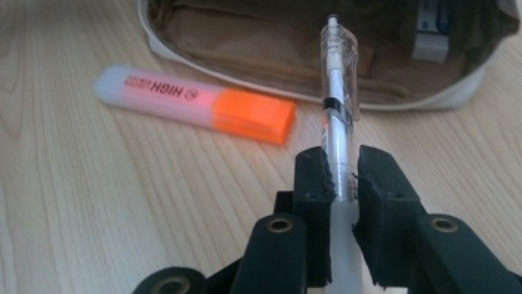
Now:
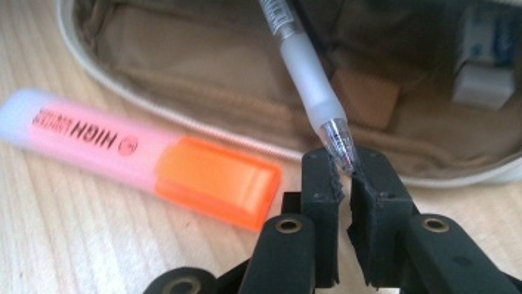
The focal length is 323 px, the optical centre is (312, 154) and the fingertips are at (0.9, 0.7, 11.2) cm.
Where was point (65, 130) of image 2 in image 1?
[147, 87]
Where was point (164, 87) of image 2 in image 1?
[213, 59]
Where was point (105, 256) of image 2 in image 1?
[172, 169]
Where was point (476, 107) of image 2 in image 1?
[427, 61]
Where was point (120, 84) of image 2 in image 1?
[184, 58]
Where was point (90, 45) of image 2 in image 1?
[159, 33]
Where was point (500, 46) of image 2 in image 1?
[440, 22]
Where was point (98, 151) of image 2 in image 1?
[171, 98]
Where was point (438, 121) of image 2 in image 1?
[401, 71]
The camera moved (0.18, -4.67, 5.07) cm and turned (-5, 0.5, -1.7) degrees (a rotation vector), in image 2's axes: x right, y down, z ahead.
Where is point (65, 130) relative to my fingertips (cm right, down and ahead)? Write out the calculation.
Match in image 1: (147, 87)
Lens distortion: small
With the camera's turn undone = (147, 87) rotated by (5, -0.5, 1.7) degrees = (142, 52)
Shift in y = 52 - 130 = -78 px
Pixels from centre = 52 - 154 = -102 px
Depth = (focal length · move down - pixels from centre · move ahead) / shift = (323 · (-4.67) - (-102) · 5.07) / (-78) = (-1508.41 - (-517.14)) / (-78) = -991.27 / (-78) = 12.7 cm
Right of the camera = (x - centre x) · depth / focal length = (65 - 312) · 12.7 / 323 = -9.7 cm
Down from the camera = (y - centre y) · depth / focal length = (130 - 154) · 12.7 / 323 = -0.9 cm
Offset = (right, down, depth) - fingertips = (-9.7, -0.9, 12.7) - (0.9, 0.7, 11.2) = (-10.6, -1.6, 1.5) cm
Would closing now pinch that exact spot? no
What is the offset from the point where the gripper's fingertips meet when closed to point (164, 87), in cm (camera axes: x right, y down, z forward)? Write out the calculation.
Match in image 1: (213, 59)
Lens distortion: small
With the camera's turn undone = (213, 59) rotated by (5, -0.5, 1.7) degrees = (210, 24)
Shift in y = 24 - 87 = -63 px
Pixels from centre = 24 - 154 = -130 px
Depth = (focal length · move down - pixels from centre · move ahead) / shift = (323 · (-4.67) - (-130) · 5.07) / (-63) = (-1508.41 - (-659.1)) / (-63) = -849.31 / (-63) = 13.5 cm
Right of the camera = (x - centre x) · depth / focal length = (164 - 312) · 13.5 / 323 = -6.2 cm
Down from the camera = (y - centre y) · depth / focal length = (87 - 154) · 13.5 / 323 = -2.8 cm
Offset = (right, down, depth) - fingertips = (-6.2, -2.8, 13.5) - (0.9, 0.7, 11.2) = (-7.1, -3.5, 2.3) cm
Would closing now pinch that exact spot? no
